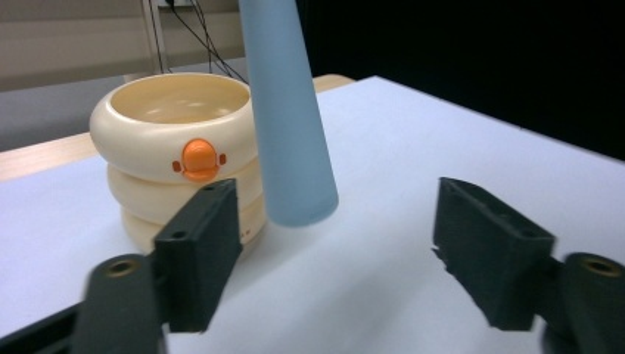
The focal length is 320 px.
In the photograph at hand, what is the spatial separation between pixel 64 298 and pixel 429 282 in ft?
0.765

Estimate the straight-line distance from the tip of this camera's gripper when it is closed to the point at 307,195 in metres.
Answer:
0.015

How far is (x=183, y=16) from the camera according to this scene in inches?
57.98

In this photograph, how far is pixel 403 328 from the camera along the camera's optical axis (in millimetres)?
195

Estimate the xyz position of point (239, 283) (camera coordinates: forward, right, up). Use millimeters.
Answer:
(209, -48, -70)

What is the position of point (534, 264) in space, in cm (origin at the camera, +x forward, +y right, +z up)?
(6.9, 4.9, -1.9)

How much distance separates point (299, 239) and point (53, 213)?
0.624 feet

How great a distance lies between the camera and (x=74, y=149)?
1.125 feet

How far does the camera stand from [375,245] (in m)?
0.249

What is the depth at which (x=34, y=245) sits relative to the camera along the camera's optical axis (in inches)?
8.58

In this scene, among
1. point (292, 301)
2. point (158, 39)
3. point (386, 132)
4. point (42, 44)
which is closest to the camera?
point (292, 301)

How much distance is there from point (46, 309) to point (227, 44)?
1698 mm

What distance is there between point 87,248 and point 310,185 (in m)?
0.189

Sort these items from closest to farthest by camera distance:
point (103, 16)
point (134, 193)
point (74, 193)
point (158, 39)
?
1. point (134, 193)
2. point (74, 193)
3. point (103, 16)
4. point (158, 39)

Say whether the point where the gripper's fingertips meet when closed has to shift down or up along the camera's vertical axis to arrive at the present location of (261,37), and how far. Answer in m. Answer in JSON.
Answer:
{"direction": "up", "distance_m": 0.065}

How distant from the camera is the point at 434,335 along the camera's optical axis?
0.634ft

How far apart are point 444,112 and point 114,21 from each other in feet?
4.675

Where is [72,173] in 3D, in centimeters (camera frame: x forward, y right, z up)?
(28.5, -21.5, 0.4)

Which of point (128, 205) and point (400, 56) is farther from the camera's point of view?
point (400, 56)

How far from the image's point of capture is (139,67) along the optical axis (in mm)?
1456

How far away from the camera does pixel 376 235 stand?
0.258 meters

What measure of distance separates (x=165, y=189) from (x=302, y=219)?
0.097 meters

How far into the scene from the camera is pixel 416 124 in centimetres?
43.0

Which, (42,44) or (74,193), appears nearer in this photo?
(74,193)

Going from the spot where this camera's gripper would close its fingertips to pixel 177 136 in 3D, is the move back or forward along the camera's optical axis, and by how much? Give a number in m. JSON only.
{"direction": "forward", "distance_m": 0.046}

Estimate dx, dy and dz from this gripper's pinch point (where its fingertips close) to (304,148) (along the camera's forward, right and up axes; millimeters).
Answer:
(12, -13, 19)

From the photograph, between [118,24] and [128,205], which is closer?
[128,205]
